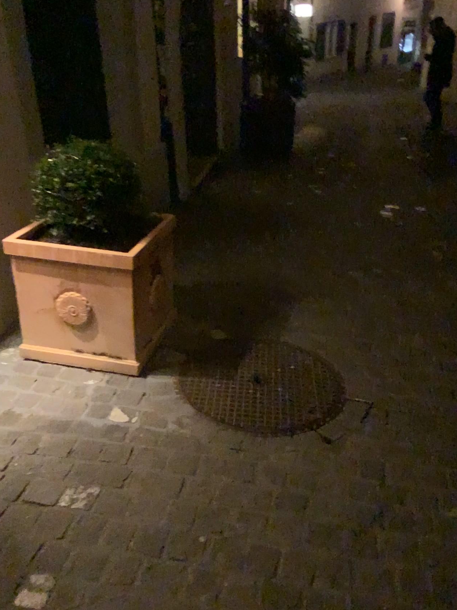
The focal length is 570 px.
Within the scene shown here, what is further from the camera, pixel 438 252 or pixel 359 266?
pixel 438 252

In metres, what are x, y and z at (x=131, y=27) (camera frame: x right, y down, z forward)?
(-0.66, -1.91, 3.92)

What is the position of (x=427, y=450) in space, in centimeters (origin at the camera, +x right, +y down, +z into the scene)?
(71, 52, 205)

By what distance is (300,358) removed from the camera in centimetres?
262

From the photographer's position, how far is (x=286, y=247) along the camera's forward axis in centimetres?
397

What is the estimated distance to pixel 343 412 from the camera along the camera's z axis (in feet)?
7.44

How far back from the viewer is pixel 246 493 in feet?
6.03

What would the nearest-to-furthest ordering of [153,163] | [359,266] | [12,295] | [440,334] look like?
[12,295] < [440,334] < [359,266] < [153,163]

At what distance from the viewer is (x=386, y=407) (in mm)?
2296

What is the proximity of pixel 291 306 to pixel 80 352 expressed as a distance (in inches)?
46.8

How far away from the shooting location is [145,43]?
400 centimetres

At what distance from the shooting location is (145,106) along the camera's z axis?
13.6 ft

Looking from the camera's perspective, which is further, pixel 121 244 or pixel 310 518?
pixel 121 244

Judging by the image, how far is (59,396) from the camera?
7.52 ft

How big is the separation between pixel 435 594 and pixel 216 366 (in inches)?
51.0

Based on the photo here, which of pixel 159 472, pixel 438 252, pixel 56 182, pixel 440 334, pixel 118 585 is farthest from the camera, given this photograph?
pixel 438 252

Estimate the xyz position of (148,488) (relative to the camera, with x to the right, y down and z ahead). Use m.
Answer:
(-0.26, 0.59, 1.85)

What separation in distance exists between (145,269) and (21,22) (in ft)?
4.44

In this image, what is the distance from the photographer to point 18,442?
2.04 m

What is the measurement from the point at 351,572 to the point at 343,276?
2.14 metres

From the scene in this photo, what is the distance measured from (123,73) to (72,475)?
3041 mm

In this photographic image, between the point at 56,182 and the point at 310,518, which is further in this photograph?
the point at 56,182

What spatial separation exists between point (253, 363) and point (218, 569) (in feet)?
3.67
